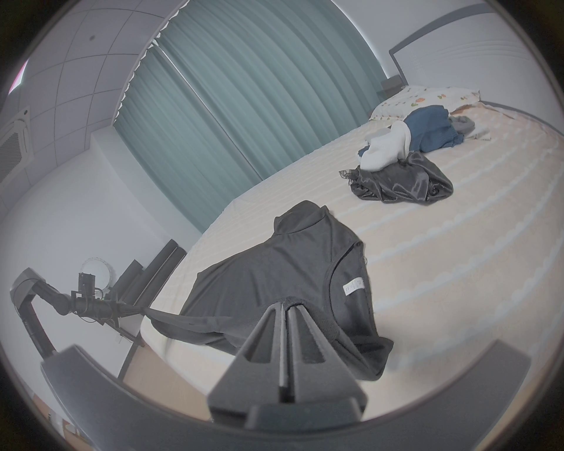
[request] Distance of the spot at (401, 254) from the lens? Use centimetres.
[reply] 19.6 cm
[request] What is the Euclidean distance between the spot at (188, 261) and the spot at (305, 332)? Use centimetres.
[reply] 103.8 cm
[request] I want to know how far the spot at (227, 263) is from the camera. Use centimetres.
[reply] 50.6 cm
